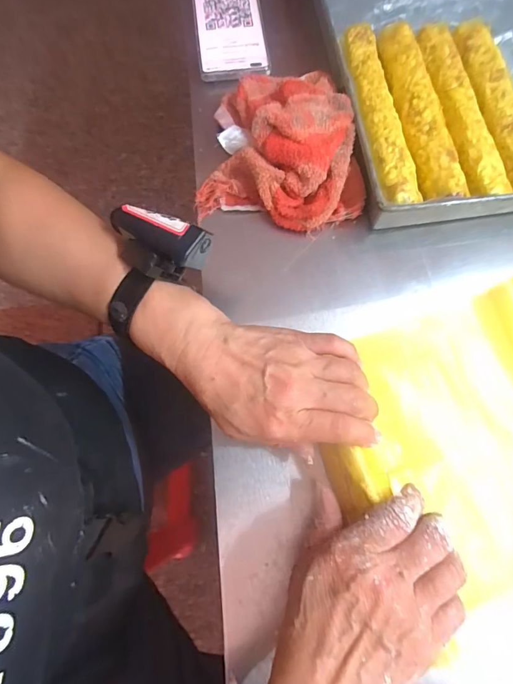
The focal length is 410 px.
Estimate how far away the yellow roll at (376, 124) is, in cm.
41.3
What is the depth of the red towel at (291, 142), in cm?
39.1
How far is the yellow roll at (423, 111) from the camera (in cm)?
41.8
